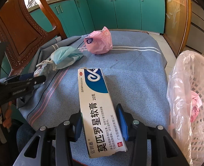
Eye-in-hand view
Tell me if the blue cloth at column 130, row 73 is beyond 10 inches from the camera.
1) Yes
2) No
2) No
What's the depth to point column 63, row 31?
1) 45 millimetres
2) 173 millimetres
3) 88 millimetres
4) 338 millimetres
4) 338 millimetres
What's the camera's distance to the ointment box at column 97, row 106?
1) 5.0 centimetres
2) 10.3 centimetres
2) 10.3 centimetres
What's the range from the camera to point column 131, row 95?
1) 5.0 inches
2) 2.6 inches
1) 5.0 inches
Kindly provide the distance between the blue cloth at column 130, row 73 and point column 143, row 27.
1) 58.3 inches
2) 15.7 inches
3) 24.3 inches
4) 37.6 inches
1) 58.3 inches
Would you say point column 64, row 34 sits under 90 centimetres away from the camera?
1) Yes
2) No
1) Yes
